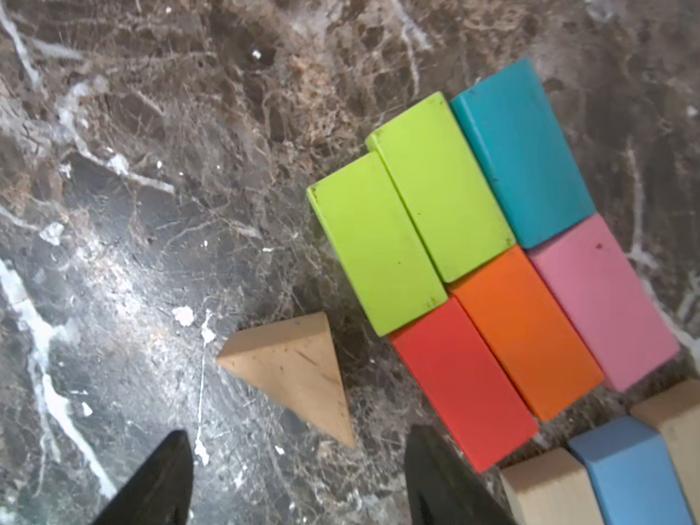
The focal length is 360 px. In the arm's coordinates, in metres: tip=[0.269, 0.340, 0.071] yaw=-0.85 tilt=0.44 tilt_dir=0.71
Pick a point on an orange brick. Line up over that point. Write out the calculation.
Orange brick: pixel (507, 301)
Going straight down, the gripper lands at: (302, 397)
Error right in the picture ≈ 0.077 m
Error up in the picture ≈ 0.030 m
Picture right, in the arm's axes = (cos(yaw), sin(yaw)) = (cos(-0.85), sin(-0.85)) = (0.660, -0.751)
Picture up, in the arm's axes = (-sin(yaw), cos(yaw)) = (0.751, 0.660)
Move = error right × picture right + error up × picture up = 0.077 × (0.660, -0.751) + 0.030 × (0.751, 0.660) = (0.073, -0.038) m
Target = tip + move = (0.269, 0.340) + (0.073, -0.038) = (0.342, 0.302) m
Length of the move = √(0.073² + (-0.038)²) = 0.082 m
Lined up to begin with (within 0.02 m)? 0.082 ≥ 0.02, so no
